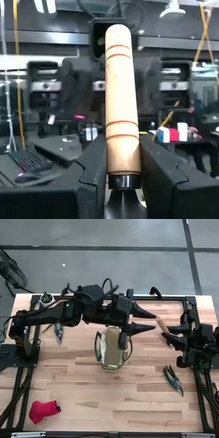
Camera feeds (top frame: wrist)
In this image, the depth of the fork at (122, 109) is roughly 0.1 m.
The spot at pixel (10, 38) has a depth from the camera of 3.3 m.
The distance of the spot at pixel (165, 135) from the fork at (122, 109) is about 2.4 m.
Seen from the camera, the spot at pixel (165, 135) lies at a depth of 2.4 m.
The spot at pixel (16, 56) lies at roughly 3.4 m from the camera.
